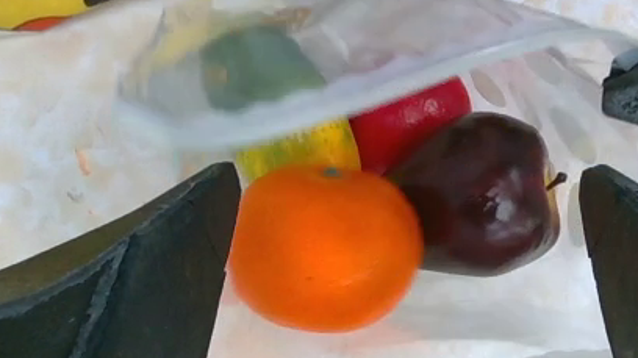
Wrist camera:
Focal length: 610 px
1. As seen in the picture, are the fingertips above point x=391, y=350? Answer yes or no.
Yes.
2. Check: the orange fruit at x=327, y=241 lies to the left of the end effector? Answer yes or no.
Yes.
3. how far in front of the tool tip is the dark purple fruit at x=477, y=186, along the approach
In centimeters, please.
5.1 centimeters.
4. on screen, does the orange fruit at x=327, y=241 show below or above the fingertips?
Below.
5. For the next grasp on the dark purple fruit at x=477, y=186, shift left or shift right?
Right.
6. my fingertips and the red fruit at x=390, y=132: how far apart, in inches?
5.7 inches.
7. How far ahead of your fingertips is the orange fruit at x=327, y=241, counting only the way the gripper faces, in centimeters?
2.0 centimeters.
